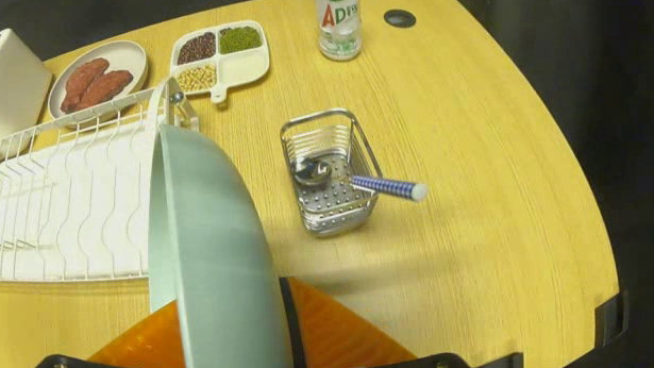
Query: Check which of the orange mat located at <342, 335> and point <437, 54> is farther from the camera. Answer in a sentence.
Result: That would be point <437, 54>.
Query: Check which of point <247, 27> and the small metal basket located at <327, 176> is farther from the camera. Answer in a sentence.
Result: That would be point <247, 27>.
Query: Check which of point <500, 288> and the wooden table located at <491, 176> is farther from the camera. Answer in a sentence.
Result: That would be the wooden table located at <491, 176>.
Query: Check which of point <402, 178> and point <87, 94> is farther from the camera. Answer in a sentence.
Result: That would be point <87, 94>.
Query: Check which of the small bottle located at <338, 2> and point <507, 93> is farther from the camera. Answer in a sentence.
Result: That would be point <507, 93>.
